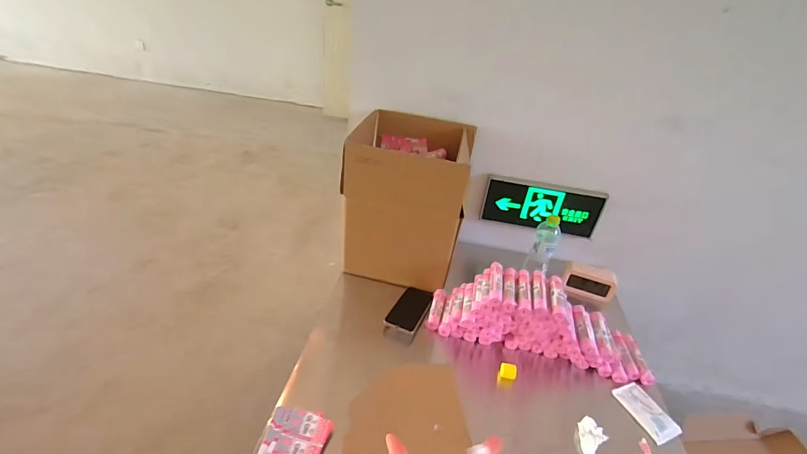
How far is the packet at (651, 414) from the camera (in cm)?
78.2
